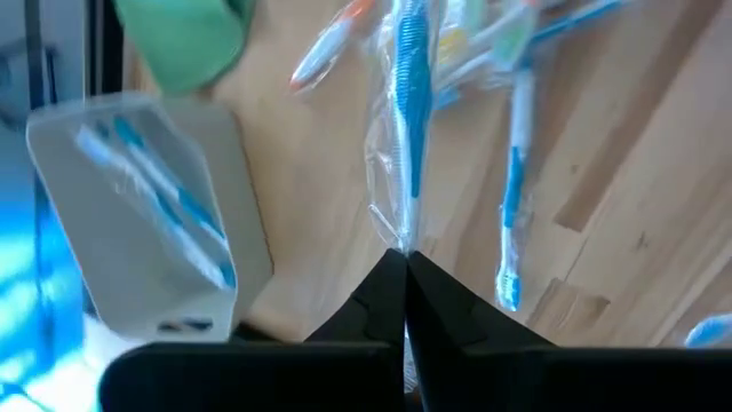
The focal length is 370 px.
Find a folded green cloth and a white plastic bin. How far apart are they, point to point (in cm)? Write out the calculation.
Folded green cloth: pixel (183, 41), depth ≈ 28.9 cm
White plastic bin: pixel (103, 235), depth ≈ 31.6 cm
Offset across the image ≈ 17.5 cm
Depth offset = 31.6 - 28.9 = 2.7 cm
Distance = √(offset across the image² + depth offset²) = √(17.5² + 2.7²) = 17.7 cm
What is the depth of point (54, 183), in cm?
28.6
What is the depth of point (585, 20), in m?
0.223
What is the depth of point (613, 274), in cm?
26.4
